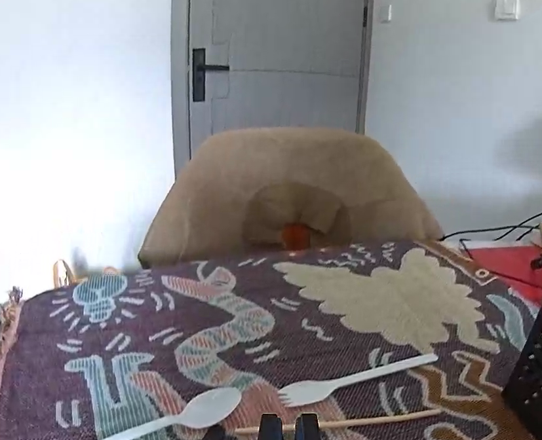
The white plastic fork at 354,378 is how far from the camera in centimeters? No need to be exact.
35
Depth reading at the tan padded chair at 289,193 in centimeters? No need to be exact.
79
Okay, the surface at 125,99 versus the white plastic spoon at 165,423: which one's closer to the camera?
white plastic spoon at 165,423
